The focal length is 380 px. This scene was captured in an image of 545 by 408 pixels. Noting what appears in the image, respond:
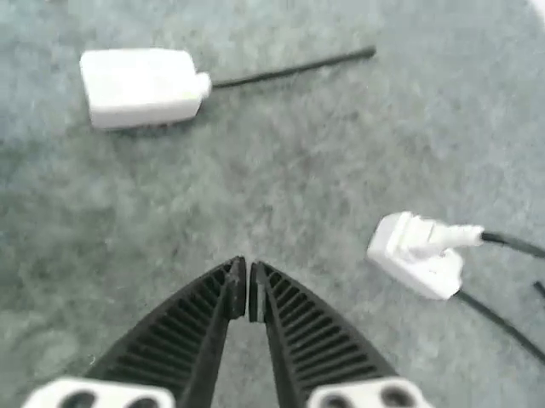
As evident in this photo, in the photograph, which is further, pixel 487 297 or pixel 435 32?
pixel 435 32

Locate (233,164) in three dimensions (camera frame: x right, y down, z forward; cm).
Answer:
(-2.5, -2.1, 20.2)

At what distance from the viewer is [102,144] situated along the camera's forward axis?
180 mm

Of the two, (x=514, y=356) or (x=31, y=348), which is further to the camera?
(x=514, y=356)

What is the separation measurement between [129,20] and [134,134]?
0.065 meters

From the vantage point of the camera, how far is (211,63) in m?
0.214

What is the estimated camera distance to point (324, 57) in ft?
0.812

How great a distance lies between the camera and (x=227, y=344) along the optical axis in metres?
0.177

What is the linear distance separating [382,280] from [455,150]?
0.116 m

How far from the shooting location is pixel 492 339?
0.234 metres

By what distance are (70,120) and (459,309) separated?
0.768 ft

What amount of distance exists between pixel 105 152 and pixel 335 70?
0.489 ft

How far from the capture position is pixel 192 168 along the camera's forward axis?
0.633 feet

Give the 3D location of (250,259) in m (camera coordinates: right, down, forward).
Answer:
(-0.015, 0.028, 0.191)

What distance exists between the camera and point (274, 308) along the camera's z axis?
0.100 metres

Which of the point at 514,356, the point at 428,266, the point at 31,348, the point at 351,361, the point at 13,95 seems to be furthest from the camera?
the point at 514,356

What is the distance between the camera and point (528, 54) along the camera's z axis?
0.341m

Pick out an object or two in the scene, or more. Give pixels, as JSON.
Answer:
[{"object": "thin cable", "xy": [294, 70]}]
